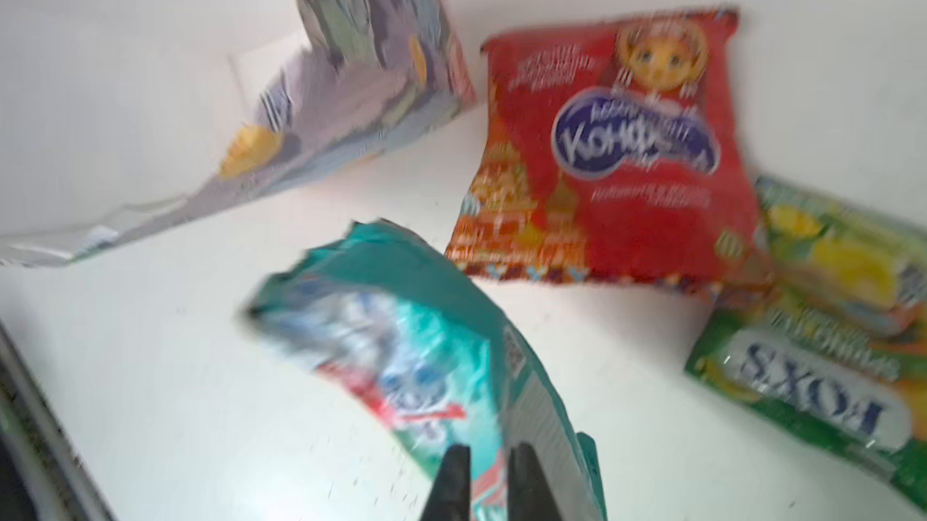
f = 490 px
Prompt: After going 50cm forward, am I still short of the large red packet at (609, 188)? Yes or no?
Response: No

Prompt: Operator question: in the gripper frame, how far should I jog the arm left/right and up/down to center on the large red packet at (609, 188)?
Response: Right: 8.3cm and down: 6.4cm

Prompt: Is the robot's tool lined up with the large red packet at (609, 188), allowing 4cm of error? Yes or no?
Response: No

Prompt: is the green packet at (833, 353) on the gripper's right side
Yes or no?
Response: Yes

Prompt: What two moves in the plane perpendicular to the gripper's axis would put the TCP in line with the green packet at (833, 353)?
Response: Right: 20.5cm and down: 12.5cm

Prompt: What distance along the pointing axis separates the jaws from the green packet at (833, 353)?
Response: 16.0cm

